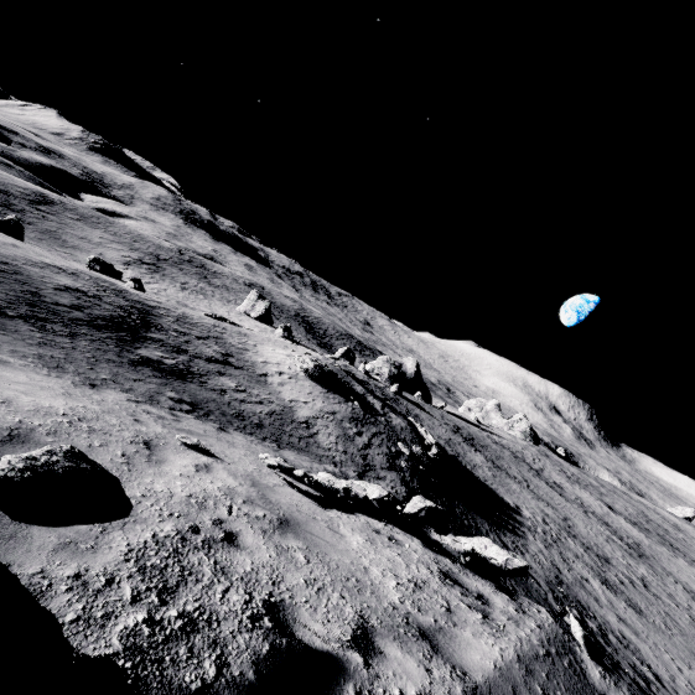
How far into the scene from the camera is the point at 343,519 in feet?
28.1

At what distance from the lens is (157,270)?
2574 inches

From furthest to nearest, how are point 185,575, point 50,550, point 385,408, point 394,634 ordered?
point 385,408 → point 394,634 → point 185,575 → point 50,550

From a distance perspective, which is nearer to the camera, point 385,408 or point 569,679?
point 569,679

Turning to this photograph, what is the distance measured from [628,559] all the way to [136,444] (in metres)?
49.8

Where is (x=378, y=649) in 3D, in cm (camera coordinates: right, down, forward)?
(33, 328, 422)

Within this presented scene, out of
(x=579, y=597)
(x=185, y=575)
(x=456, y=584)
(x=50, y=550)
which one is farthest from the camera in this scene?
(x=579, y=597)

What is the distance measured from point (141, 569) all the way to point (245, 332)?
33394 millimetres

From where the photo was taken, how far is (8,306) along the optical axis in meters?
11.7

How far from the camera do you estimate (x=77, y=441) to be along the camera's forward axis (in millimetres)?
5700

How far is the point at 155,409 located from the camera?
10.3 m

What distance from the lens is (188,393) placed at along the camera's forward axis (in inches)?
561

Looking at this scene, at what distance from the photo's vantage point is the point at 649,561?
44.3m

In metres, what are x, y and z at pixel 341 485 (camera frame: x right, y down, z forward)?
(-0.16, 3.21, 9.10)

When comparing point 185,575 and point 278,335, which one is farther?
point 278,335

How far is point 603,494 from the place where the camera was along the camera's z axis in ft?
259

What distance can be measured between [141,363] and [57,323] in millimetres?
2879

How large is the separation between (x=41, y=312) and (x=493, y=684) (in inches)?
612

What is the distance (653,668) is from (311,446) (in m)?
20.8

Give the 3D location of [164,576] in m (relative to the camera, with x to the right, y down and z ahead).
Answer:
(-1.84, 2.30, 3.83)

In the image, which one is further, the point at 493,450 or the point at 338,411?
the point at 493,450

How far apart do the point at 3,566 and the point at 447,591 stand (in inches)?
241

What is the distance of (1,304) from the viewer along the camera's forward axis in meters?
11.6
